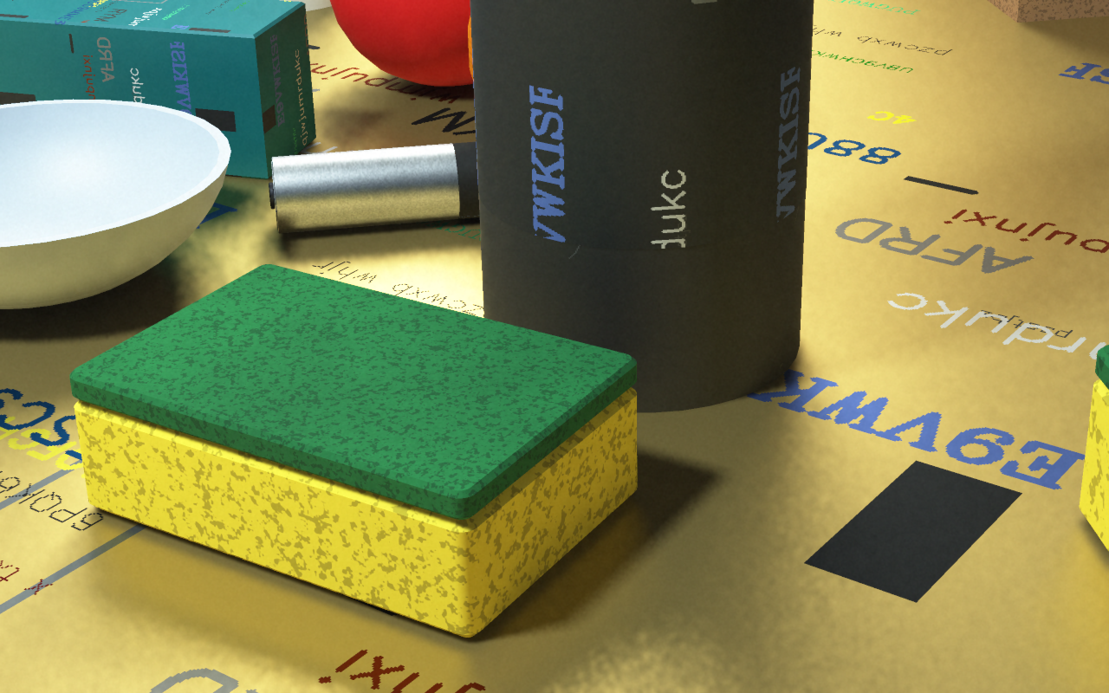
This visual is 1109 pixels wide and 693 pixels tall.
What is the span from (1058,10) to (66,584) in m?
0.451

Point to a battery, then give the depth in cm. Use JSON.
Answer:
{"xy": [374, 187], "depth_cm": 51.3}

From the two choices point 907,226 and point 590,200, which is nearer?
point 590,200

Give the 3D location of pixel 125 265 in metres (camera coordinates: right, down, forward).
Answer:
(-0.106, -0.020, 0.467)

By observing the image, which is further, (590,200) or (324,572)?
(590,200)

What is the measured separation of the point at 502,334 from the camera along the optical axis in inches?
15.36

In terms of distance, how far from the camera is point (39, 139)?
0.536 m

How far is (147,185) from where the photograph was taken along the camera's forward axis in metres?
0.526

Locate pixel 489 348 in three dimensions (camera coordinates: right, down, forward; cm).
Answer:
(-1.3, 0.0, 38.5)

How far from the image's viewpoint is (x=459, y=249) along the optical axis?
0.510 metres

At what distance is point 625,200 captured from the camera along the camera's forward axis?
0.403m

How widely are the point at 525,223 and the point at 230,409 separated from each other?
8.7cm

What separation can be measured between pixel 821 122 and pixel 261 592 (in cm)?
29.3

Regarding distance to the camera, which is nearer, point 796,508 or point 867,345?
point 796,508

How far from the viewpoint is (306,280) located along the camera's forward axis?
0.417 m

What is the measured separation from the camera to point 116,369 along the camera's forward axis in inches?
14.96

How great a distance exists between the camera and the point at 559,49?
1.289 ft

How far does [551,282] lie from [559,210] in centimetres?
1.8
